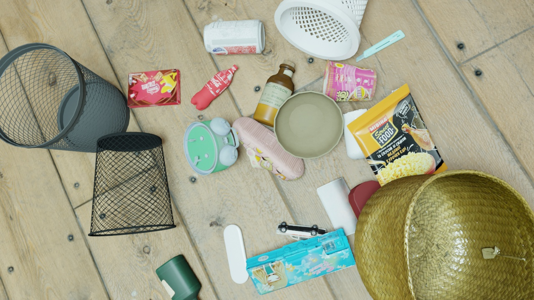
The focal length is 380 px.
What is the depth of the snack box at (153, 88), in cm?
96.8
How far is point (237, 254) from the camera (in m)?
0.887
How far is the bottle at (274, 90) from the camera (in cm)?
89.4
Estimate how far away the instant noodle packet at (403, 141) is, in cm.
80.6
